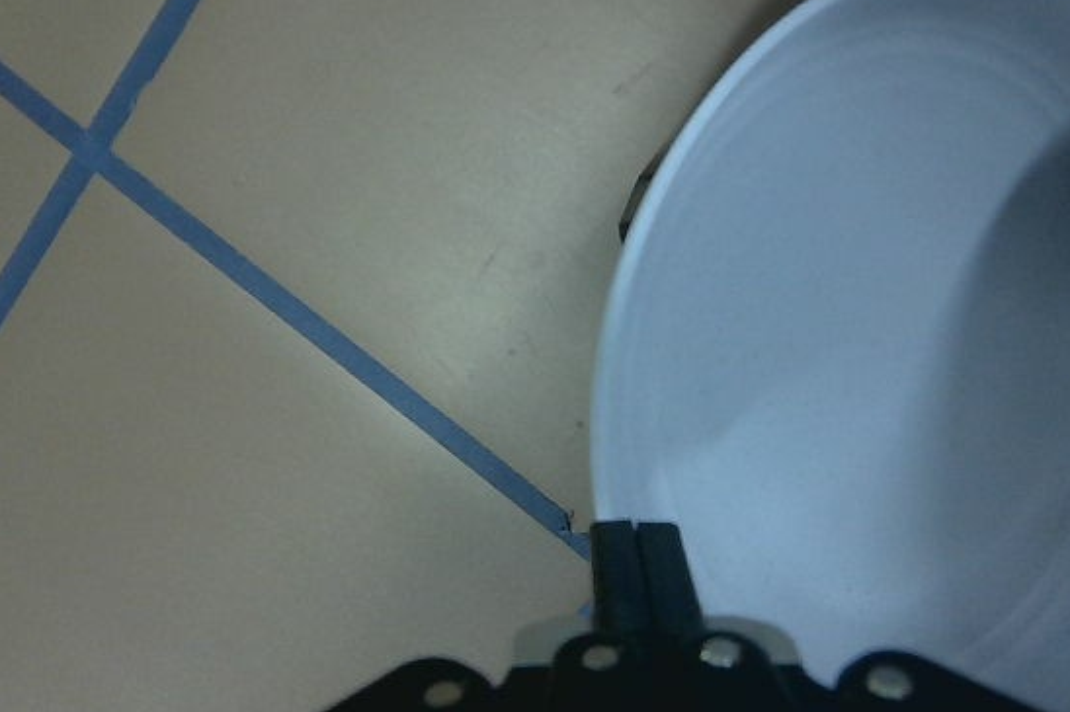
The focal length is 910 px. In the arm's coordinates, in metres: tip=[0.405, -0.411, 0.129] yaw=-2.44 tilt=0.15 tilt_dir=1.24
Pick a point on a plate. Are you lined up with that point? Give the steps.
Plate: pixel (891, 361)
Spot straight below the gripper: (644, 488)
Gap right in the picture ≈ 0.061 m
Gap up in the picture ≈ 0.013 m
Picture right, in the arm's axes = (cos(yaw), sin(yaw)) = (cos(-2.44), sin(-2.44)) = (-0.764, -0.645)
Picture up, in the arm's axes = (-sin(yaw), cos(yaw)) = (0.645, -0.764)
Move = gap right × picture right + gap up × picture up = 0.061 × (-0.764, -0.645) + 0.013 × (0.645, -0.764) = (-0.038, -0.049) m
New position = tip + move = (0.405, -0.411) + (-0.038, -0.049) = (0.367, -0.460) m
Distance to move = √((-0.038)² + (-0.049)²) = 0.062 m
Lined up (within 0.02 m)? 0.062 ≥ 0.02, so no
